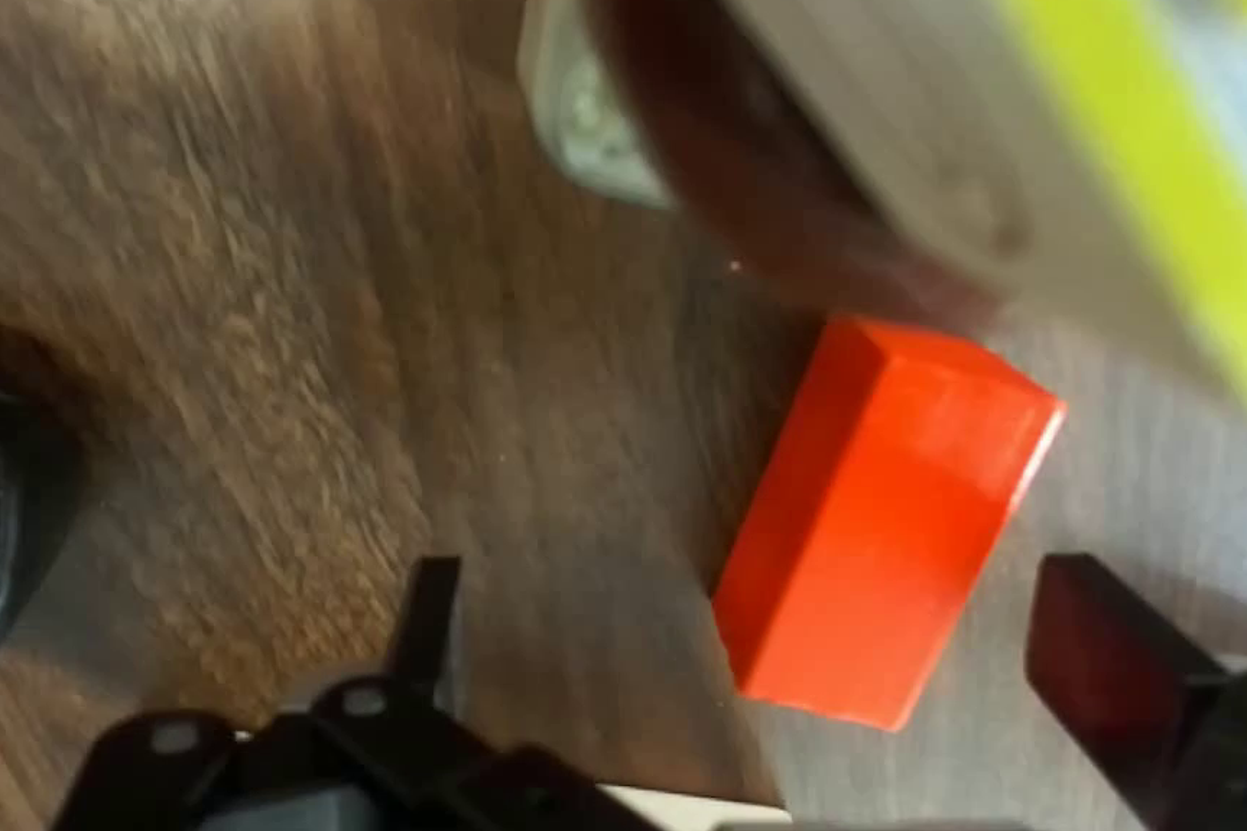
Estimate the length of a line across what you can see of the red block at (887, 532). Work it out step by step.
Real span ≈ 3.9 cm
Opposite edges: (759, 479), (982, 572)
Apparent span = √((982 - 759)² + (572 - 479)²) = 242 px
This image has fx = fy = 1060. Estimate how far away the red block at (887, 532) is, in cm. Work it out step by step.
Distance from the camera = focal length × real span / apparent span = 1060 × 3.9 / 242 = 17.1 cm
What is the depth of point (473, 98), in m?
0.159
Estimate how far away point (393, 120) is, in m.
0.159
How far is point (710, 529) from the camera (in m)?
0.193
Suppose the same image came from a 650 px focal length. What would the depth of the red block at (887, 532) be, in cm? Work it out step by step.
Distance from the camera = focal length × real span / apparent span = 650 × 3.9 / 242 = 10.5 cm
